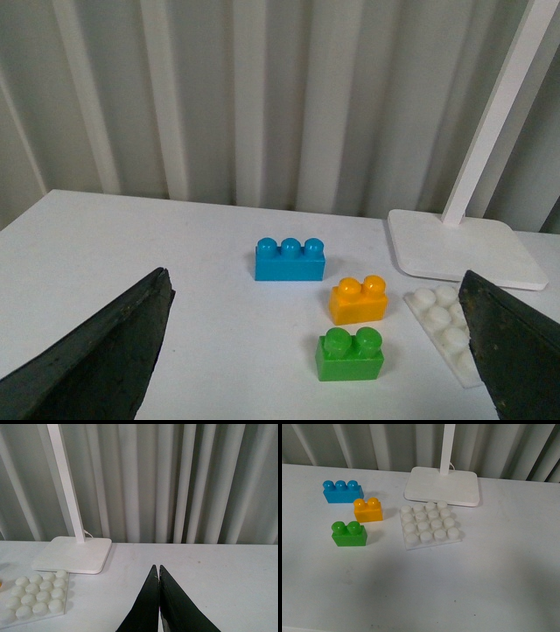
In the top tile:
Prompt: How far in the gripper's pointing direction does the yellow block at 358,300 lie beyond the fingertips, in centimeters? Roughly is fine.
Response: 24

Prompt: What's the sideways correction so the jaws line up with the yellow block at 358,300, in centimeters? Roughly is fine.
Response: right: 9

